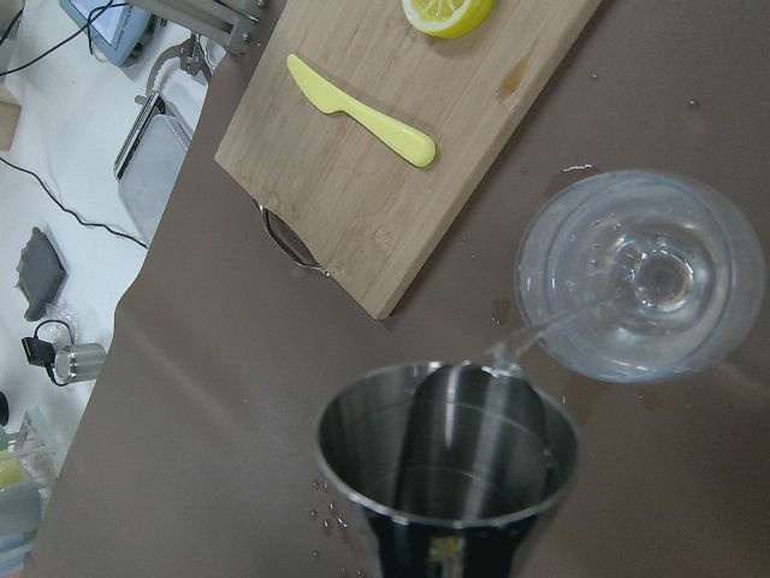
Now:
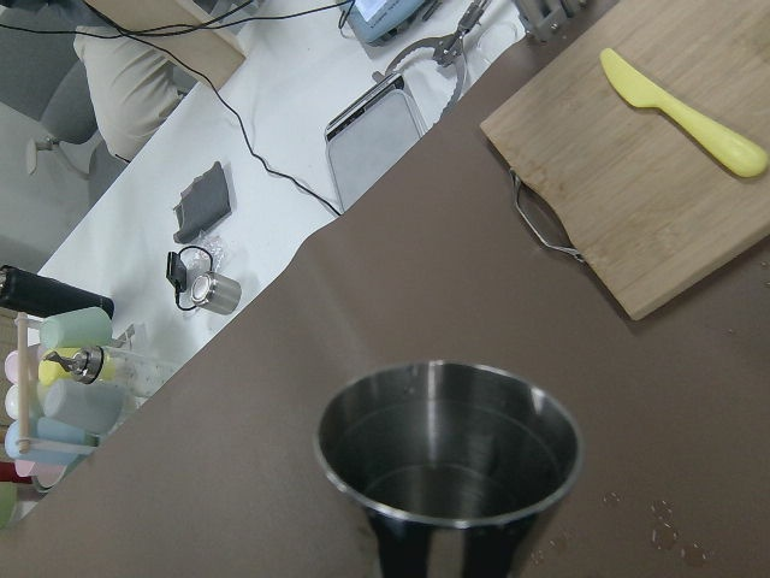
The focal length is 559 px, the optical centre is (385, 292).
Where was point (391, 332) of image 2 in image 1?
[213, 377]
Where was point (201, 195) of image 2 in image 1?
[34, 266]
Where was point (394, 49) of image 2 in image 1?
[147, 65]
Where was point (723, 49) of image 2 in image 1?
[379, 35]
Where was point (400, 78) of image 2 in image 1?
[159, 99]
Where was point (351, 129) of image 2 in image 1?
[134, 164]
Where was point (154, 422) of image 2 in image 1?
[62, 511]
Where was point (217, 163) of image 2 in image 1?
[35, 229]
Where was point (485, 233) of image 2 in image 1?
[255, 262]
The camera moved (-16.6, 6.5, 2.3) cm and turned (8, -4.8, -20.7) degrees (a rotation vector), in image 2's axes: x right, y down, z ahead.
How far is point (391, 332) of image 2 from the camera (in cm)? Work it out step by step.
Same point in image 1: (213, 377)
Lens distortion: small
Without the rotation = (213, 377) rotated by (-8, 4.8, 20.7) degrees = (226, 395)
Shift in x = 226 − 391 = -165 px
Pixels from centre = 226 − 385 = -159 px
Depth = (focal length × move right − pixels from centre × move ahead) / shift = (559 × (-16.6) − (-159) × 2.3) / (-165) = (-9279.4 − (-365.7)) / (-165) = -8913.7 / (-165) = 54.0 cm
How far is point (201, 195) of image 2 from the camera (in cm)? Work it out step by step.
Same point in image 1: (34, 266)
Lens distortion: small
Without the rotation = (34, 266) rotated by (-8, 4.8, 20.7) degrees = (115, 234)
Shift in x = 115 − 201 = -86 px
Pixels from centre = 115 − 385 = -270 px
Depth = (focal length × move right − pixels from centre × move ahead) / shift = (559 × (-16.6) − (-270) × 2.3) / (-86) = (-9279.4 − (-621)) / (-86) = -8658.4 / (-86) = 100.7 cm
